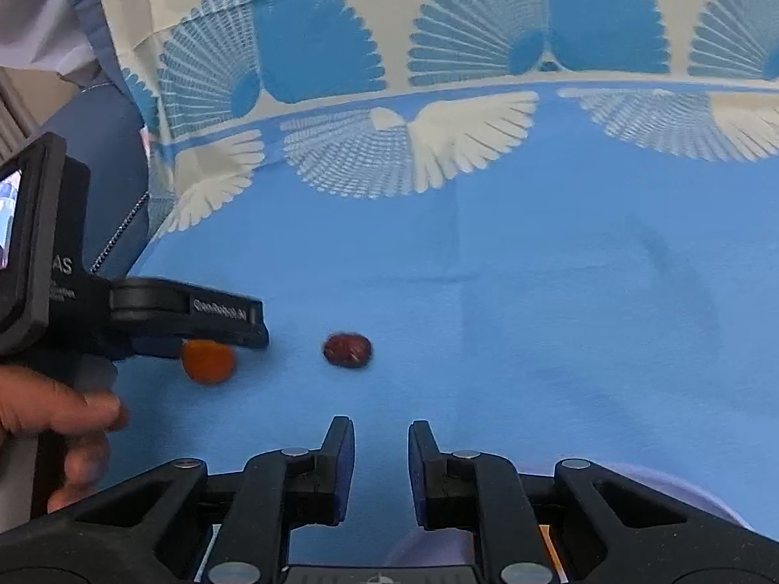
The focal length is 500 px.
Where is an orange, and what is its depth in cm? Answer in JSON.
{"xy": [207, 360], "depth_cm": 31.9}
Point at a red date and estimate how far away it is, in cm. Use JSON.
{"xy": [347, 350], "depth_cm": 30.6}
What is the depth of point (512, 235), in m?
0.345
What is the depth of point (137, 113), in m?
0.503
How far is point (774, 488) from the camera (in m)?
0.177
